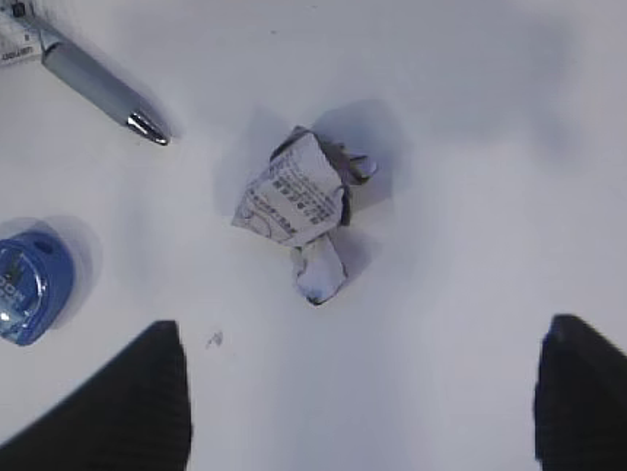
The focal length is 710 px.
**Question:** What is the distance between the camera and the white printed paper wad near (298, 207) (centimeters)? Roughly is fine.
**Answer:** ~26 centimeters

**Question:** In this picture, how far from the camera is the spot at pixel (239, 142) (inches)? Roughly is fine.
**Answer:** ~11 inches

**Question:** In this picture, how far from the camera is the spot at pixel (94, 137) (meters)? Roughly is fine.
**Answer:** ~0.29 meters

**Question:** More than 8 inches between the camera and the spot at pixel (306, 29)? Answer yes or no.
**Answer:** yes

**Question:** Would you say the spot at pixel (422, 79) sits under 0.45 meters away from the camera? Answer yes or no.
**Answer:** yes

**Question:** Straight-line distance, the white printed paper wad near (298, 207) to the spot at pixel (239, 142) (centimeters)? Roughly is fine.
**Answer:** ~4 centimeters

